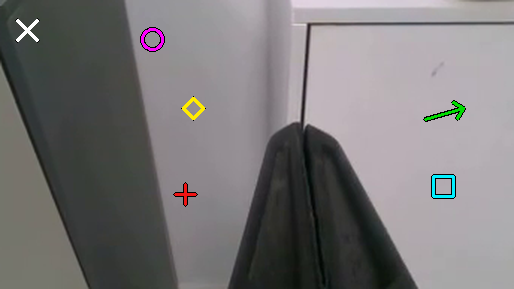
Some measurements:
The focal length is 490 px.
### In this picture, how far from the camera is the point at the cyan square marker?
389 millimetres

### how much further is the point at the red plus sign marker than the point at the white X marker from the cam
391 millimetres

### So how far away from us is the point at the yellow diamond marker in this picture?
647 millimetres

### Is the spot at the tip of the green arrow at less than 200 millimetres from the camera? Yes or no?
no

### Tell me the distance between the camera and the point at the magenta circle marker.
595 millimetres

